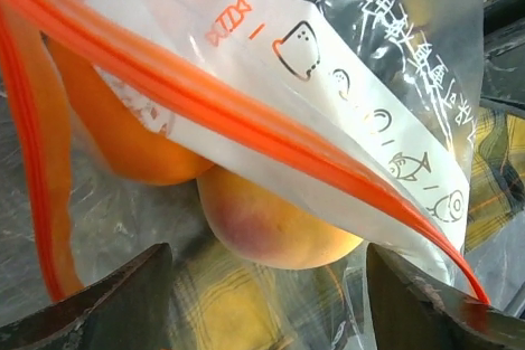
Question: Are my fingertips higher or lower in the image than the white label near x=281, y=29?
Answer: lower

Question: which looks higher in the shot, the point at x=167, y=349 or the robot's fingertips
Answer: the robot's fingertips

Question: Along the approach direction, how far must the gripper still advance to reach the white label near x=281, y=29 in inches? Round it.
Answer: 1

